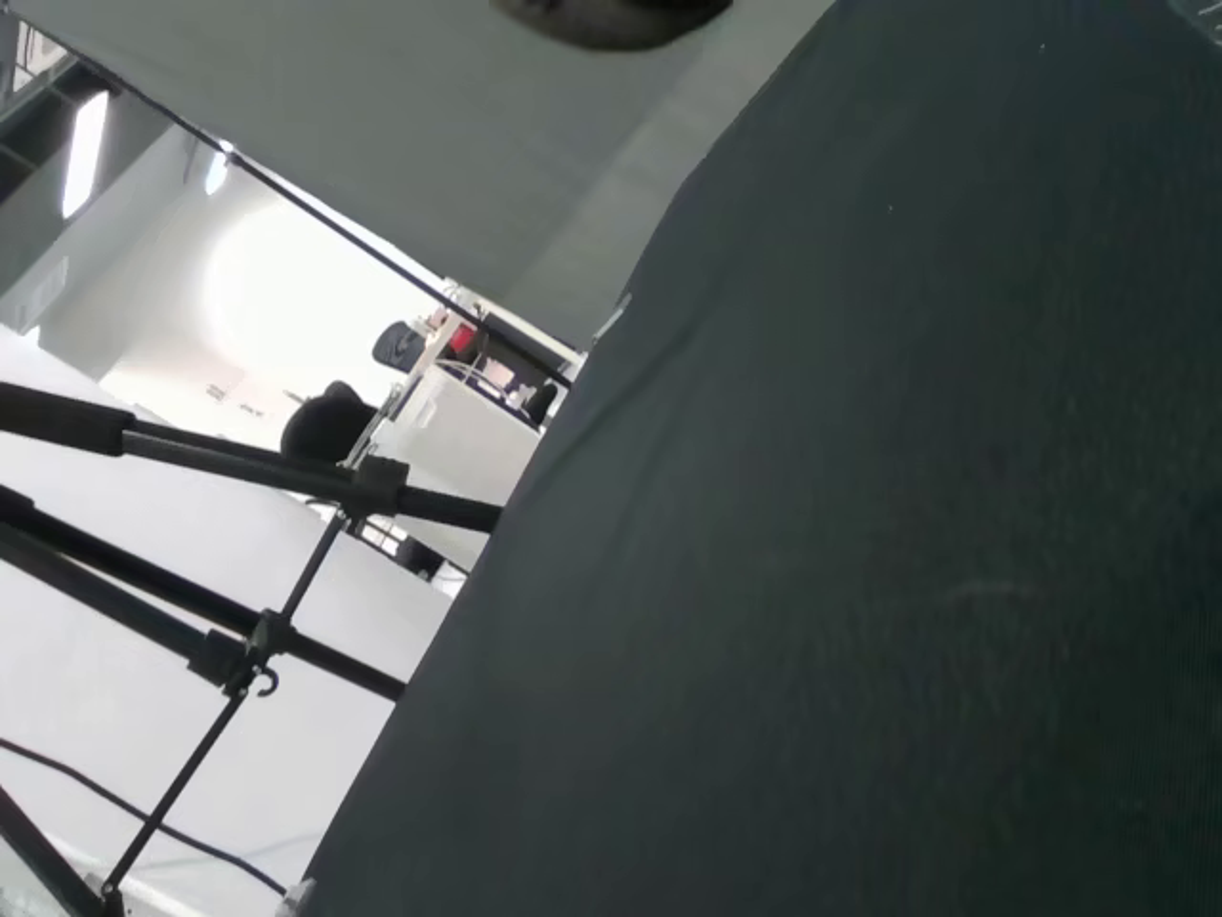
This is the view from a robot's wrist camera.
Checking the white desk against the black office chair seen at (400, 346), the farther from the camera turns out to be the black office chair.
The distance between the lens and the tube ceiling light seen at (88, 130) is 686.7 cm.
